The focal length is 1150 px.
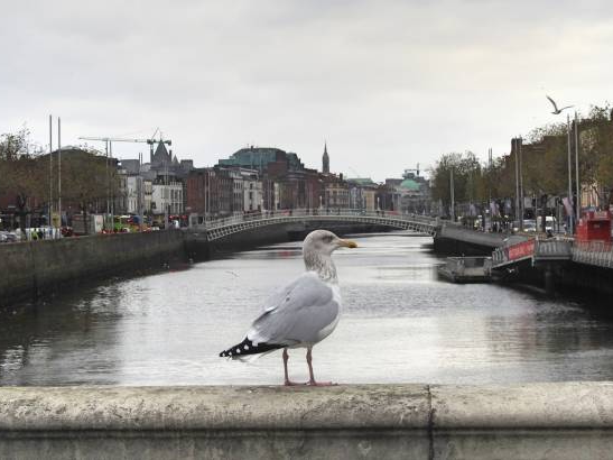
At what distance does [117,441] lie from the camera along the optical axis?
566cm

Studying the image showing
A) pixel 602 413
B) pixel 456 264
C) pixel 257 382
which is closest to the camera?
pixel 602 413

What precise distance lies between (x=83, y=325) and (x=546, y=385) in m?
39.6

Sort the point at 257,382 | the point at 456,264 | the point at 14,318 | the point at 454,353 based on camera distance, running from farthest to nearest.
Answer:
the point at 456,264
the point at 14,318
the point at 454,353
the point at 257,382

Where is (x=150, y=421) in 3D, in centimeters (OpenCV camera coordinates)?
(-76, 93, 561)

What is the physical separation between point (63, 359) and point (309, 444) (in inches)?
1136

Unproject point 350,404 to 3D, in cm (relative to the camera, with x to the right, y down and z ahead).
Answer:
(21, 86, 563)

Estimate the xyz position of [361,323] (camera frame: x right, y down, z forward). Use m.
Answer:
(2.11, 3.60, 44.11)

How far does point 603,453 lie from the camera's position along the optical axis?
5513mm

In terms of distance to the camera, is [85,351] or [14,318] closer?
[85,351]

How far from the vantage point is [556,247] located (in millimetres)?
57690

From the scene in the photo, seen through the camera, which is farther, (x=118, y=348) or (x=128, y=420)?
(x=118, y=348)

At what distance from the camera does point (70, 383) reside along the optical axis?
91.7 feet

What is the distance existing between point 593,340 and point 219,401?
33.4m

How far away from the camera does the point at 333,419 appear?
5585mm

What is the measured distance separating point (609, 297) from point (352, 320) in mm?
15152

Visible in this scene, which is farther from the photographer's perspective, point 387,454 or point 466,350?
point 466,350

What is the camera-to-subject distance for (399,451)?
5594mm

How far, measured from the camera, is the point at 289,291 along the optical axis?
21.0 feet

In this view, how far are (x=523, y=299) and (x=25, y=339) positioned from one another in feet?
91.5

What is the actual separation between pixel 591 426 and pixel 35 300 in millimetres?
52718

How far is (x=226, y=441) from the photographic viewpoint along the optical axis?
5632 millimetres

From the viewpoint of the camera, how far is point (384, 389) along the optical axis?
5802 millimetres
